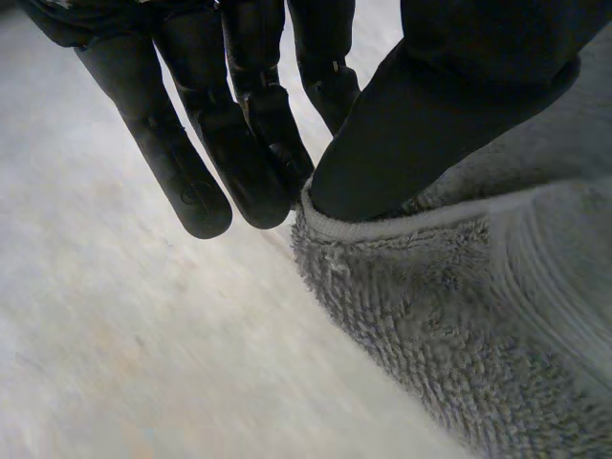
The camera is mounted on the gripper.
The distance from the camera to the surface at <276, 324> is 23.4 in.
The camera is separated from the surface at <145, 298> by 25.2 in.
Of the surface at <80, 324> and the surface at <312, 421>, the one in front from the camera's view is the surface at <312, 421>.
In this image, the depth of the surface at <70, 327> is roughly 24.9 in.
The picture puts the surface at <274, 404> at a depth of 20.9 in.
The depth of the surface at <76, 382> is 22.8 in.
